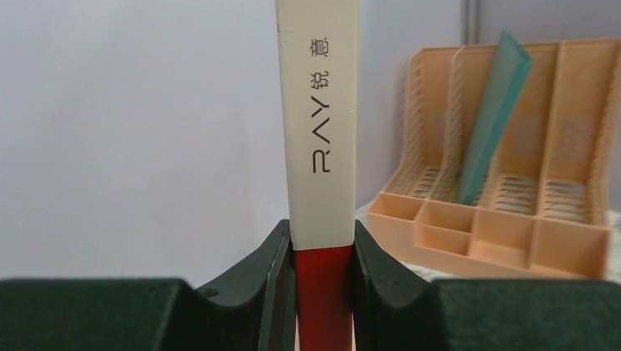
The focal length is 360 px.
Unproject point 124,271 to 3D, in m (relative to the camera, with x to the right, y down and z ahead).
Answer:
(-0.275, 0.142, 0.538)

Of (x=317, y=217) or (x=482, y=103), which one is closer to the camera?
(x=317, y=217)

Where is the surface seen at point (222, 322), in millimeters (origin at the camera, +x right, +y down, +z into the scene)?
(-12, 19, 47)

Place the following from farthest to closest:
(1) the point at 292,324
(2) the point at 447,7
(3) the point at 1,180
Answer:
1. (2) the point at 447,7
2. (3) the point at 1,180
3. (1) the point at 292,324

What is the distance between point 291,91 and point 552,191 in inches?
28.90

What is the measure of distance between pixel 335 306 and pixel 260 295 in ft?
0.17

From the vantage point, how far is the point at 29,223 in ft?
1.50

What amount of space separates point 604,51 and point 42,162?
813 millimetres

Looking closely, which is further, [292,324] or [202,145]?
[202,145]

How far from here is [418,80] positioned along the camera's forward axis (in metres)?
0.70

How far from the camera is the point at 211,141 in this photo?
0.54 metres

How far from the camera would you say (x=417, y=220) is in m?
0.54

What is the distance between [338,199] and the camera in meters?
0.11

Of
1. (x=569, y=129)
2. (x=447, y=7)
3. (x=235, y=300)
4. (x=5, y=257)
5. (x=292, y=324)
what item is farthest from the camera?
(x=447, y=7)

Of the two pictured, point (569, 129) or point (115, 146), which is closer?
point (115, 146)

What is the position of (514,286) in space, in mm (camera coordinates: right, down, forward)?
(19, 11, 32)

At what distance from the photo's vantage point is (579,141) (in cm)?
61.6

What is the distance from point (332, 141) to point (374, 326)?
50 millimetres

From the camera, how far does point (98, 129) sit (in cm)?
46.1

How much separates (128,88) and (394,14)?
46.4 cm

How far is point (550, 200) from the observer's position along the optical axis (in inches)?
24.98

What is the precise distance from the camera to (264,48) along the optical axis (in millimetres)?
540

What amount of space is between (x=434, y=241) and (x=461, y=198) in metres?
0.09
